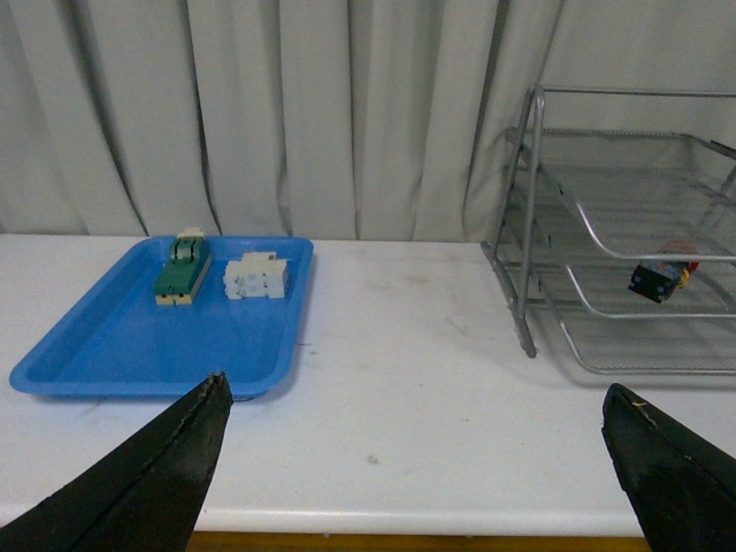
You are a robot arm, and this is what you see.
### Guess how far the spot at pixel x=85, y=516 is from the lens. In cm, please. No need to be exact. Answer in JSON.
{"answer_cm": 6}

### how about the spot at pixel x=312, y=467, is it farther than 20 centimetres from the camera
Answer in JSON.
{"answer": true}

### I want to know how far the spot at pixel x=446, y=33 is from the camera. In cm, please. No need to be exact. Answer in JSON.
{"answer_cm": 57}

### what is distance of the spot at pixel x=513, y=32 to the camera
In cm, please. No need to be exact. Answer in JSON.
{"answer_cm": 58}

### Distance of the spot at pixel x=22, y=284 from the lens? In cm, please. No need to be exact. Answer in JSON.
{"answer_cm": 64}

